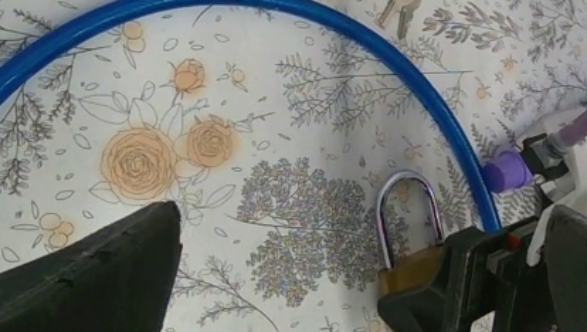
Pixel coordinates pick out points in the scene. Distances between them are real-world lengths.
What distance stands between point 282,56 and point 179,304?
157mm

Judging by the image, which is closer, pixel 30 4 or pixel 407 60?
pixel 30 4

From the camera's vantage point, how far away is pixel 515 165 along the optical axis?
1.457 ft

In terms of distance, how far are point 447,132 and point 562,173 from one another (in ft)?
0.52

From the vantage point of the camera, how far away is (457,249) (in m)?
0.30

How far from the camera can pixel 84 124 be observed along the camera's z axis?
324 millimetres

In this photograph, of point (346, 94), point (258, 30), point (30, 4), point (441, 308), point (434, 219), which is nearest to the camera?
point (30, 4)

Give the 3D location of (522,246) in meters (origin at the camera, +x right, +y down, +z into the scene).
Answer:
(0.117, 0.041, 0.301)

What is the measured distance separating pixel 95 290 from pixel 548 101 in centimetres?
47.4

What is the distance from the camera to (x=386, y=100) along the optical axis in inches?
16.42

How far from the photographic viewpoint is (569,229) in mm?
124

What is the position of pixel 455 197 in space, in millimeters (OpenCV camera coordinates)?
(122, 24, 446)

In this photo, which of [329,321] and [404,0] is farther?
[404,0]

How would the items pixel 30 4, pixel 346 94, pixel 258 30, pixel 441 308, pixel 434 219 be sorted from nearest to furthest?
pixel 30 4, pixel 441 308, pixel 258 30, pixel 346 94, pixel 434 219

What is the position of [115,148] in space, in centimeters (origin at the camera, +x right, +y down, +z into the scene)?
(-9.1, -1.0, 33.0)

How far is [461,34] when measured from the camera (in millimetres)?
453

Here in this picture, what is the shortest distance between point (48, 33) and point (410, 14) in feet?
0.78

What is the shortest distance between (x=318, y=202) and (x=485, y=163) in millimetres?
154

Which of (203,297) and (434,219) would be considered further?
(434,219)

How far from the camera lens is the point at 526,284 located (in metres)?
0.30

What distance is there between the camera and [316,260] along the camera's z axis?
38.7 centimetres

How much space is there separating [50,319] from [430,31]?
0.39 meters

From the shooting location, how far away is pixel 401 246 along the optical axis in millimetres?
420
